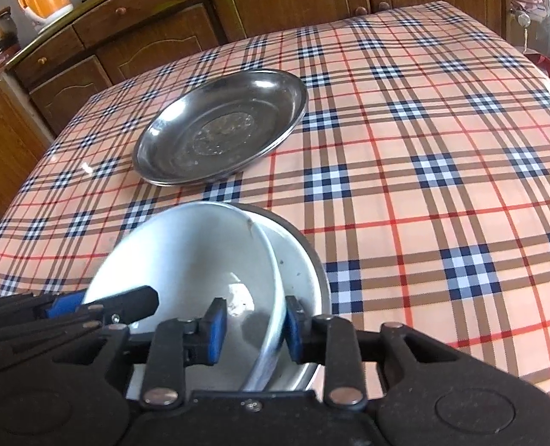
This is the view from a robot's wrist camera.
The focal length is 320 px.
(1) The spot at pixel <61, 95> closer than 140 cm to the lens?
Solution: yes
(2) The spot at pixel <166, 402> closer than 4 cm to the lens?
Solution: no
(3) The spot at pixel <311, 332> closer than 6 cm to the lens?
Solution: no
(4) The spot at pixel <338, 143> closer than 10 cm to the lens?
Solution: no
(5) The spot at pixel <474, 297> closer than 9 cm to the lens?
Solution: no
